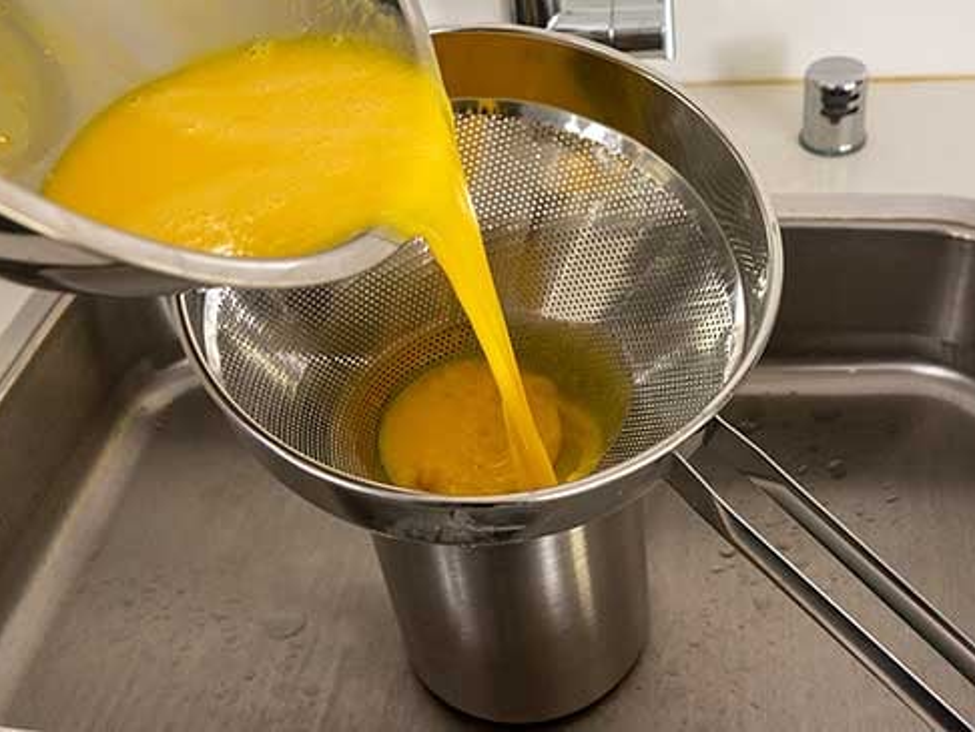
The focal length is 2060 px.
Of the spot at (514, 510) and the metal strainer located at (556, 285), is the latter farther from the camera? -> yes
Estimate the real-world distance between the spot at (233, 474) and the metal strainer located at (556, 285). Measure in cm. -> 20.4
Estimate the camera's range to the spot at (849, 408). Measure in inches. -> 37.0
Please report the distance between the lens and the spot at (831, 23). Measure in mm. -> 910
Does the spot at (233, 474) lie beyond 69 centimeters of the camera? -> yes
